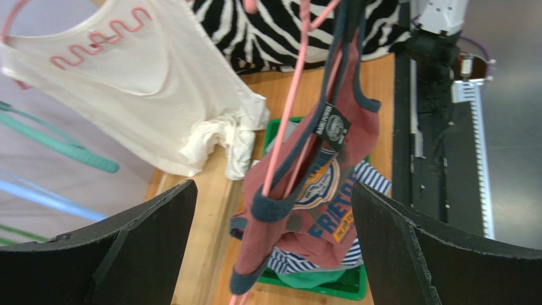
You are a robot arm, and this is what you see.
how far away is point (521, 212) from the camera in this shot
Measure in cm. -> I'd estimate 46.9 centimeters.
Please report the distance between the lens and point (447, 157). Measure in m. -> Somewhere near 0.548 meters.
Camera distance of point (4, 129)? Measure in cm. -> Around 55.4 centimeters.
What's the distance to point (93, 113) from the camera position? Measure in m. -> Point (93, 113) sits about 0.597 meters away.
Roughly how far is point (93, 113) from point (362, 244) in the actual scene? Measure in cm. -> Around 65.5 centimeters.
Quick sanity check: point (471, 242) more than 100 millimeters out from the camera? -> No.
